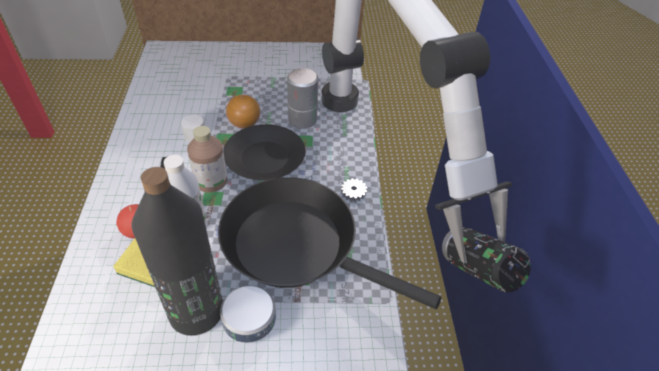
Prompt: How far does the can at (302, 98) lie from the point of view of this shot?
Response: 1048 millimetres

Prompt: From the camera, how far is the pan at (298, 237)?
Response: 904 millimetres

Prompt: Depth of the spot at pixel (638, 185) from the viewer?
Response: 2082 millimetres

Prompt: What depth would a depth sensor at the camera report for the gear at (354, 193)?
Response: 970 millimetres

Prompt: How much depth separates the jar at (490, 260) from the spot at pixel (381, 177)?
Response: 1337 millimetres

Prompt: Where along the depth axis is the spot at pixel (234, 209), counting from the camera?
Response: 906 millimetres

